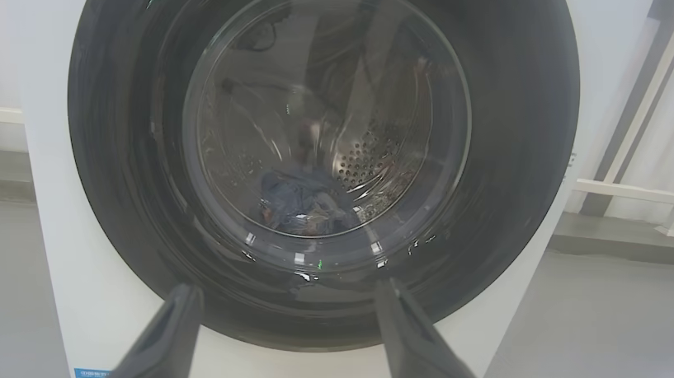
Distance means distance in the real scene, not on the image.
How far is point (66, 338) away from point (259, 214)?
0.282 meters

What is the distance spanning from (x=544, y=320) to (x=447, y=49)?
2.711ft

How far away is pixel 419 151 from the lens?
1.416ft

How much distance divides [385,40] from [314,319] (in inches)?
11.56

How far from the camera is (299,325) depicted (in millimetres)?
433

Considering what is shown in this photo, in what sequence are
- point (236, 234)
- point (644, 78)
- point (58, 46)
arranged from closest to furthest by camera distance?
point (58, 46)
point (236, 234)
point (644, 78)

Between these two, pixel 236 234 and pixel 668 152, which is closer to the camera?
pixel 236 234

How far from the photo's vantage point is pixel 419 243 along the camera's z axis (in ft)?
1.469

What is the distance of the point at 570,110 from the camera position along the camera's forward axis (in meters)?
0.388

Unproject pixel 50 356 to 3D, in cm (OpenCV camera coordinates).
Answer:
(-47.7, 27.9, 60.2)

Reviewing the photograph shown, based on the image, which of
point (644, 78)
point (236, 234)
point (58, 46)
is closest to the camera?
point (58, 46)

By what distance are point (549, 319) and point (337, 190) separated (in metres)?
0.795

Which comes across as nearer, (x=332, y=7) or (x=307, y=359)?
(x=332, y=7)

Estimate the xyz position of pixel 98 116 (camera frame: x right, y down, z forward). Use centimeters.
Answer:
(-20.0, -6.1, 32.3)

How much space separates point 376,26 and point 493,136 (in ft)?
0.500

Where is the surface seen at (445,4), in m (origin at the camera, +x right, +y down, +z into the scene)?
(0.090, -0.154, 0.356)

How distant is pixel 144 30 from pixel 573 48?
0.365 meters

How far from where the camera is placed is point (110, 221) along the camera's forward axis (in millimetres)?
361

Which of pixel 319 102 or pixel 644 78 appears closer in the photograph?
pixel 319 102

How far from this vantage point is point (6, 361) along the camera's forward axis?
1.898ft

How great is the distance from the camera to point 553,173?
412 millimetres

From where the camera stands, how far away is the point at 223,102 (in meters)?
0.386

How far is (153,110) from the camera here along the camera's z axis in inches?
14.00
